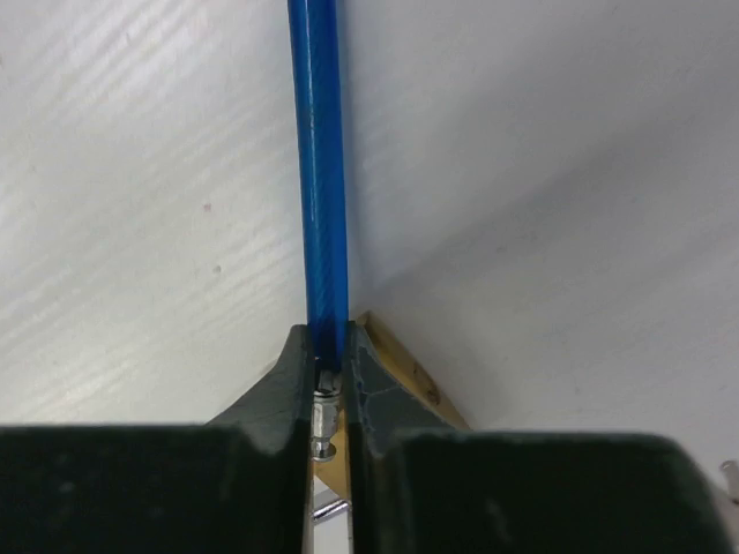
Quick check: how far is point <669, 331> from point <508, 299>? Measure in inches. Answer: about 2.1 in
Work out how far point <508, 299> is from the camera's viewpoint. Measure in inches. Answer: about 6.4 in
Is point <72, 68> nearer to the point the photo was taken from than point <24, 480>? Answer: no
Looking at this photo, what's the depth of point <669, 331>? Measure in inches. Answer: about 6.6 in
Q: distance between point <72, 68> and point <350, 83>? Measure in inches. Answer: about 3.1 in
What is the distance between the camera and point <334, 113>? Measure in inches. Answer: about 5.0 in
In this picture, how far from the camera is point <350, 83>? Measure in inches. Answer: about 5.3 in
